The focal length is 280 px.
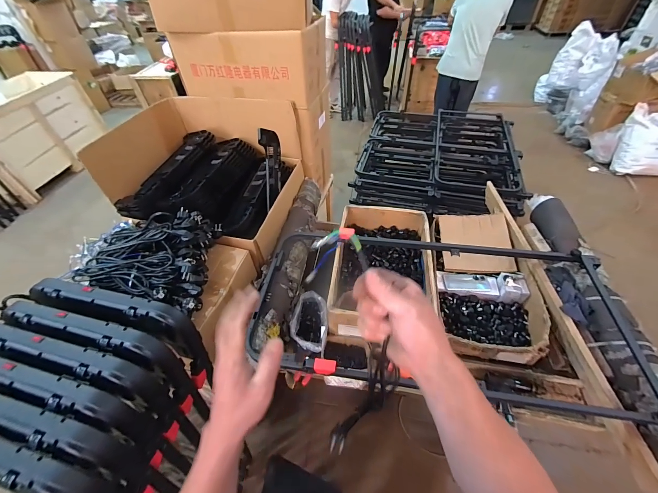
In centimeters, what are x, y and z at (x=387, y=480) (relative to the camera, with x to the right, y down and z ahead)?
(26.5, 105.7, 126.7)

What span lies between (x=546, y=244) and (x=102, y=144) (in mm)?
1667

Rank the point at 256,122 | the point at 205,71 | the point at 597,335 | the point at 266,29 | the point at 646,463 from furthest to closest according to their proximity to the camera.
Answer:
the point at 256,122 > the point at 205,71 > the point at 266,29 > the point at 597,335 > the point at 646,463

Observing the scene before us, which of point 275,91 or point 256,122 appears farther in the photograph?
point 256,122

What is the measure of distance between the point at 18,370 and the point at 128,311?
0.223 metres

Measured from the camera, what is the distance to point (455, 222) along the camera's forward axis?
1.172 metres

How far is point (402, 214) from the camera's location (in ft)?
4.011

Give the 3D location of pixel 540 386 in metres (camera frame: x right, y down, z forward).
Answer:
(0.666, 0.442, 0.884)

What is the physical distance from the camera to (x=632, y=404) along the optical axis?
702mm

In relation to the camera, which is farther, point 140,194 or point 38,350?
point 140,194

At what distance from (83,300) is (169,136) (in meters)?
0.810

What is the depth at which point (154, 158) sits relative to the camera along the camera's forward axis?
3.895 feet

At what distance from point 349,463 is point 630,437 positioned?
3.468 feet

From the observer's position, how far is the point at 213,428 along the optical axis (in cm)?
36.4

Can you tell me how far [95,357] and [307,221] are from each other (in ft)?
2.510

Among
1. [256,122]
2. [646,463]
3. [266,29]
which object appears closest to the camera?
[646,463]

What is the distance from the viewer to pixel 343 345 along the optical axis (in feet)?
3.187

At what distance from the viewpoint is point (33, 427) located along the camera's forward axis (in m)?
0.528

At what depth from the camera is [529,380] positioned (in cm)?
89.1

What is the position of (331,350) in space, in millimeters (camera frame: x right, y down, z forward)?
(7, 358, 967)

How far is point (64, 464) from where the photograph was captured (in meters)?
0.507

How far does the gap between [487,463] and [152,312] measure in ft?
2.348

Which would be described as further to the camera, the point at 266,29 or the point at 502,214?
the point at 502,214
